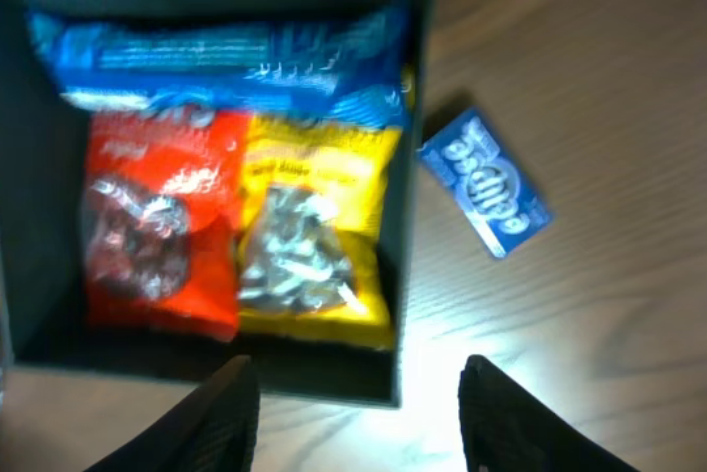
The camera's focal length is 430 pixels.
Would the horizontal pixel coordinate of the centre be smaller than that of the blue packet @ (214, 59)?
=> No.
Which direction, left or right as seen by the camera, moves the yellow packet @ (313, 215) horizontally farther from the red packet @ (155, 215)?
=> Right.
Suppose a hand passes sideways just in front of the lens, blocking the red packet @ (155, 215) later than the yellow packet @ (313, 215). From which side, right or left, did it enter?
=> Right.
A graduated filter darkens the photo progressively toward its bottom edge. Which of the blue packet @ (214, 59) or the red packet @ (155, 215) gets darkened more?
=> The red packet.
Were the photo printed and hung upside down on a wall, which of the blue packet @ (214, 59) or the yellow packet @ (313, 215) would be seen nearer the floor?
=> The blue packet.
